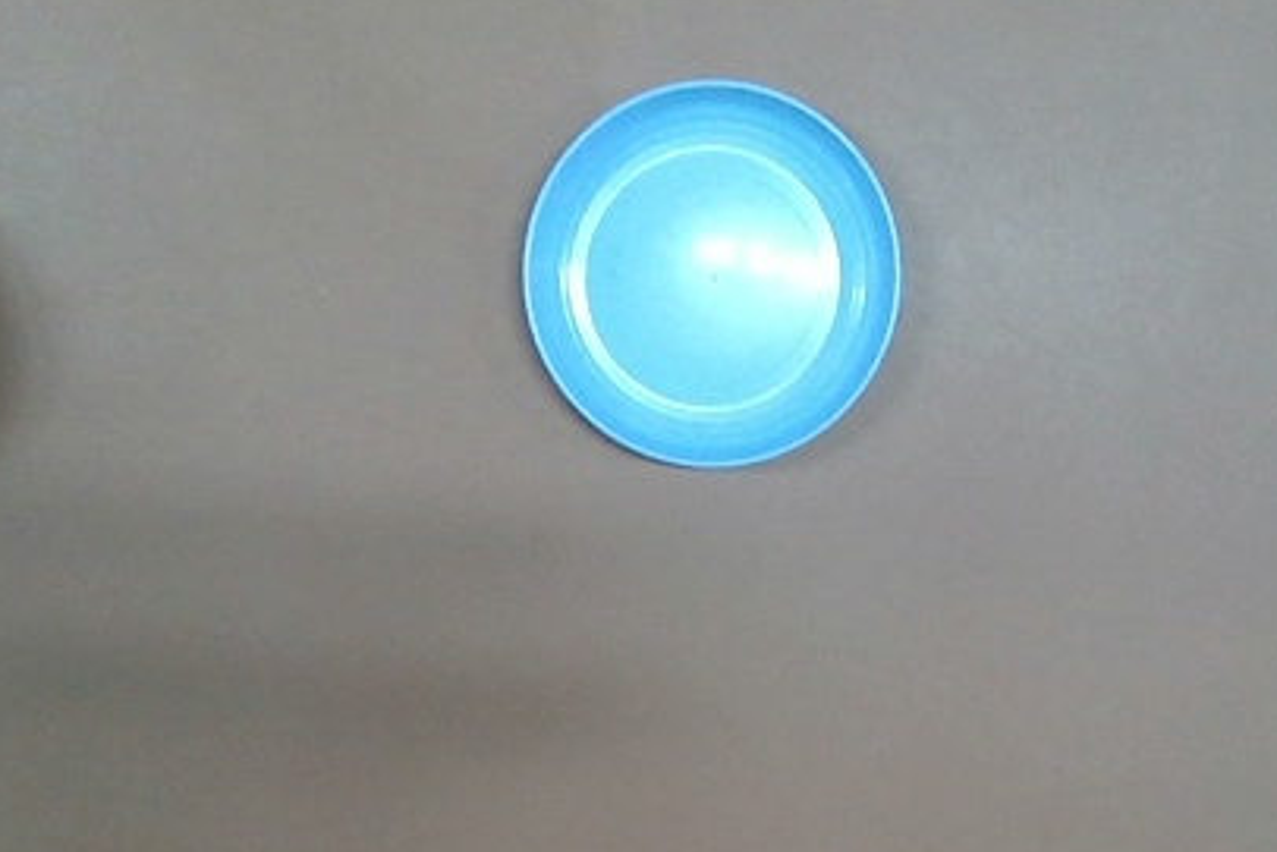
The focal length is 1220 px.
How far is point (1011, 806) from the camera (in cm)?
72.4
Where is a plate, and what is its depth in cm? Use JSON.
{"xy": [712, 240], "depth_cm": 65.3}
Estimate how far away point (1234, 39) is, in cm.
64.4
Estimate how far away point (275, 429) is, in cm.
67.4
